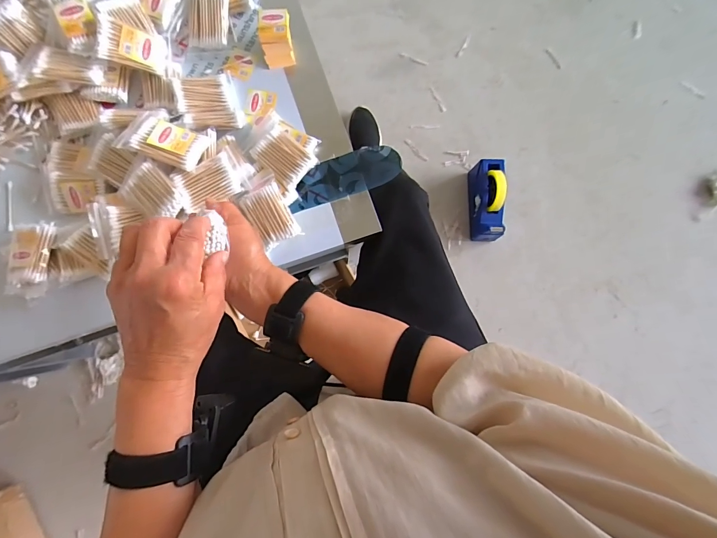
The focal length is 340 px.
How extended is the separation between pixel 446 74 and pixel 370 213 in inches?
30.08

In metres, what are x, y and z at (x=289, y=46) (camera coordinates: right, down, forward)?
(-0.100, -0.322, 0.497)

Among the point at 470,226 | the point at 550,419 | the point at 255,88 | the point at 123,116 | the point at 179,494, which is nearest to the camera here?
the point at 550,419

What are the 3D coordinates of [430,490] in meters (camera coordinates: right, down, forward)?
(0.038, 0.117, 0.182)

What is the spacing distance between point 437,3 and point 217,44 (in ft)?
3.015

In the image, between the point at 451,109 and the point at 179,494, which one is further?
the point at 451,109

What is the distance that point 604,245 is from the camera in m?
1.007

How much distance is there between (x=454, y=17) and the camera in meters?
1.080

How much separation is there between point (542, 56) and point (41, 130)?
1.211 metres

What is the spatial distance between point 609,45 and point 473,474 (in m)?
1.457

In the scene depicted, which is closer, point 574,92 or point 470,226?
point 470,226

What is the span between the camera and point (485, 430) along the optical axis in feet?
0.694

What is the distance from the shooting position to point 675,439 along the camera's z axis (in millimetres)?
933

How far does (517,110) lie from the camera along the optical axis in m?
1.016

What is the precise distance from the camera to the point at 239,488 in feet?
0.769

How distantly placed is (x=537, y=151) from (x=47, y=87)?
1.082 m

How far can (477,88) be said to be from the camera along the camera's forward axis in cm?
98.6

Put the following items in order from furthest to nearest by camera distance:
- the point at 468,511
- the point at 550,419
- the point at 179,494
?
the point at 179,494 > the point at 550,419 > the point at 468,511

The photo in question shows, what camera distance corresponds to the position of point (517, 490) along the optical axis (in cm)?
17.2

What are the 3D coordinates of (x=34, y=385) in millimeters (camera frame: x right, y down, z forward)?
(-811, 292, 860)

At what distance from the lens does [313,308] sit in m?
0.312

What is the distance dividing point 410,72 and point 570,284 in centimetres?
77.1

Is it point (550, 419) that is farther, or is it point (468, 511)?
point (550, 419)
